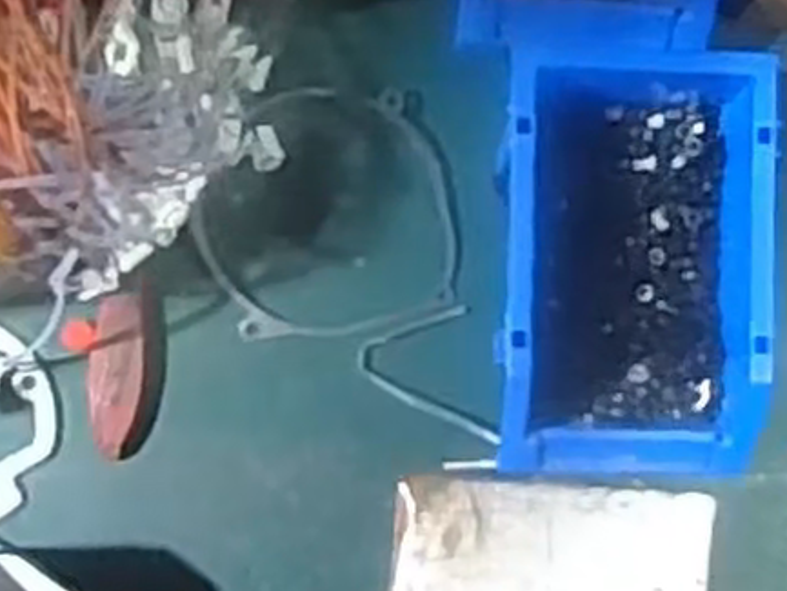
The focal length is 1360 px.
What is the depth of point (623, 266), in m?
0.570
